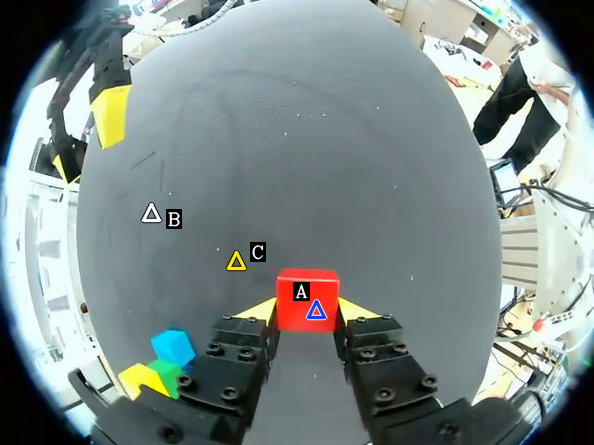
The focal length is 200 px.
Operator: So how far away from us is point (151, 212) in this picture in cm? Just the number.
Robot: 16.3
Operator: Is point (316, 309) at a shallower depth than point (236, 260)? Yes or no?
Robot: Yes.
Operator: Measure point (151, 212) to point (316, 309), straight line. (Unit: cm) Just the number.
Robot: 19.4
